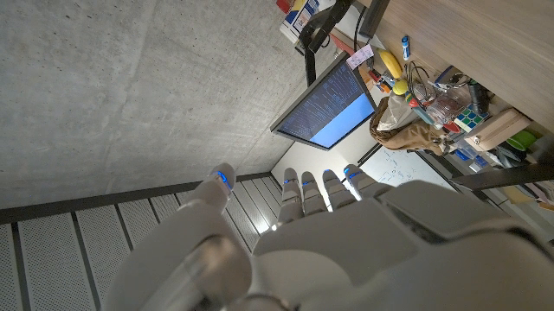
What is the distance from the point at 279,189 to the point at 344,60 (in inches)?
81.41

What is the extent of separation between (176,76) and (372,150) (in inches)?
65.94

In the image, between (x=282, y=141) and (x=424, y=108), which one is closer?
(x=424, y=108)

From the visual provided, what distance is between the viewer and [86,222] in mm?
1115

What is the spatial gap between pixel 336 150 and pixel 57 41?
7.115ft

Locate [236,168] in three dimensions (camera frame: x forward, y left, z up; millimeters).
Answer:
(2099, 450, -29)

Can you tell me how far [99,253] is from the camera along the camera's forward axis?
3.489 ft

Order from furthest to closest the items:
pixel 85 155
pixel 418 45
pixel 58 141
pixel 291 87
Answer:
pixel 291 87 > pixel 85 155 > pixel 58 141 > pixel 418 45

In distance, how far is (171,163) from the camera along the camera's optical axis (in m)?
1.465

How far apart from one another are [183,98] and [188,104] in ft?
0.186

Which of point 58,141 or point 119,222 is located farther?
point 119,222

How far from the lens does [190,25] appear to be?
2.951 ft

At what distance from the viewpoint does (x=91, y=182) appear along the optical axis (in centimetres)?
114.3

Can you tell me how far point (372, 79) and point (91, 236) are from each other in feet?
6.832

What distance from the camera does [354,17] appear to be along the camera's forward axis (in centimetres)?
74.8

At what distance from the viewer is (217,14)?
3.067 ft

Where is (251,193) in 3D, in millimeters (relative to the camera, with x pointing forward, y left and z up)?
(2179, 300, -301)

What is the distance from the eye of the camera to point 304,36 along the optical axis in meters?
0.870

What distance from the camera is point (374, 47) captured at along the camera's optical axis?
87.6cm

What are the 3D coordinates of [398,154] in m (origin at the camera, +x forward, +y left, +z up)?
(1.738, -1.094, 0.091)

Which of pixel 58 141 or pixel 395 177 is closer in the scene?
pixel 58 141

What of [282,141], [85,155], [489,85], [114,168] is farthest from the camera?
[282,141]

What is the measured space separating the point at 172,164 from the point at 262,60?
38.39 inches
